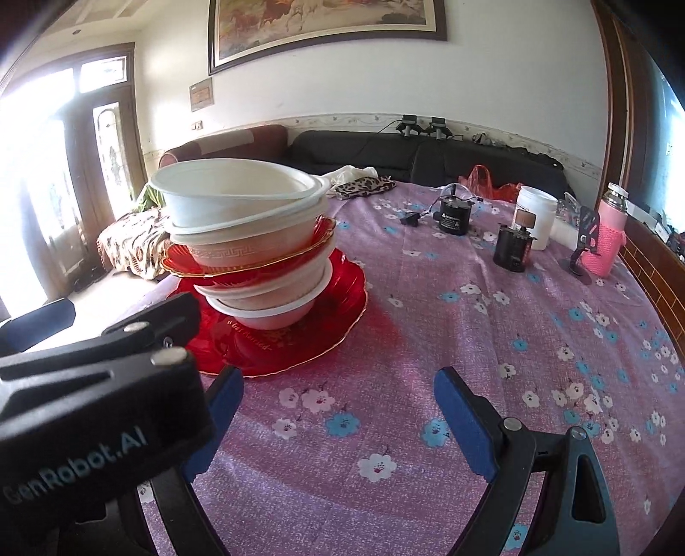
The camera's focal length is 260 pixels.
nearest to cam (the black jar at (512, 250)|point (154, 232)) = the black jar at (512, 250)
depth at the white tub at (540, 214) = 0.35 m
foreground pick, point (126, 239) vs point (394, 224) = point (394, 224)
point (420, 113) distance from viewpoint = 1.32 m
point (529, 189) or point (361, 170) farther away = point (361, 170)
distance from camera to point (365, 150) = 1.38 m
